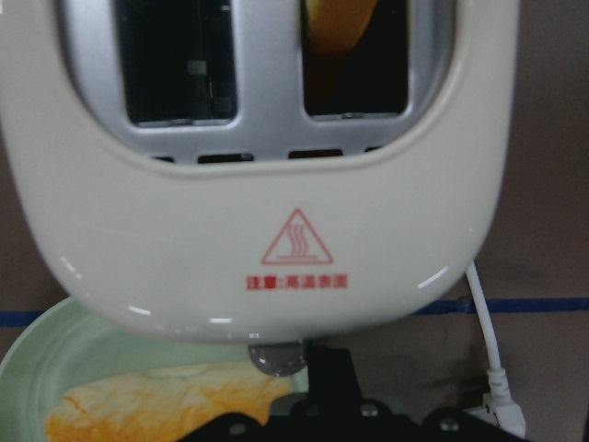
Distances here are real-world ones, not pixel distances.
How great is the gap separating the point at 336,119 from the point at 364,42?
0.024m

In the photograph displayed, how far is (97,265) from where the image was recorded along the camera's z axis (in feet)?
0.334

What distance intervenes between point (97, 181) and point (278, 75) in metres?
0.049

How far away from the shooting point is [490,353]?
28.3cm

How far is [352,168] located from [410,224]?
20 mm

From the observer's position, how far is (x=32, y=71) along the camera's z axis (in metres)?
0.093

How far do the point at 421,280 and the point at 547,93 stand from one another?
0.723 feet

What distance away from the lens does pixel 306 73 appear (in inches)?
4.24

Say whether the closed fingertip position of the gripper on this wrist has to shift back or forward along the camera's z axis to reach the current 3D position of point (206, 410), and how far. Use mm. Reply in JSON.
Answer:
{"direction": "forward", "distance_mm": 72}

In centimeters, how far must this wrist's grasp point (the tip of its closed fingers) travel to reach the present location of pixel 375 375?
14.1

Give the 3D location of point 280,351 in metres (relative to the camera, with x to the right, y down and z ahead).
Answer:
(-0.005, 0.043, 0.141)

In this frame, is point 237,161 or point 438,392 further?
point 438,392

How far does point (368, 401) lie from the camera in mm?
115

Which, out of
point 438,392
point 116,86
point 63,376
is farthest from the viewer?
point 438,392

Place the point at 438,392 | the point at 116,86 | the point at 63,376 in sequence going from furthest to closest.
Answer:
the point at 438,392
the point at 63,376
the point at 116,86

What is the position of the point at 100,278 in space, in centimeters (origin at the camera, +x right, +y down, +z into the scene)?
(-4.7, 1.4, 10.3)

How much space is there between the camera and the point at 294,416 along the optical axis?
0.367 feet

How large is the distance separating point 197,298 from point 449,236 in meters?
0.065

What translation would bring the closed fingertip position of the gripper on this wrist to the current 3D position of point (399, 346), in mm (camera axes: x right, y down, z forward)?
(57, 26, 125)

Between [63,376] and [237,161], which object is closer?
[237,161]

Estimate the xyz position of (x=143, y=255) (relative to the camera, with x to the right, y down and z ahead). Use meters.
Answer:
(-0.036, 0.008, 0.102)

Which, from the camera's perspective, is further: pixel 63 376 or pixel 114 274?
pixel 63 376

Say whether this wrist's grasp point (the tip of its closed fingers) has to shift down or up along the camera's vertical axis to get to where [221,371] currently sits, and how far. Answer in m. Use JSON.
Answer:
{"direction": "down", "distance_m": 0.030}

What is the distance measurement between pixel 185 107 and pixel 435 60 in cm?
7.0

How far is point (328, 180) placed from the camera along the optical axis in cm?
10.3

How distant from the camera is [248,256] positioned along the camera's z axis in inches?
4.06

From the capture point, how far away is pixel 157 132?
10.1 centimetres
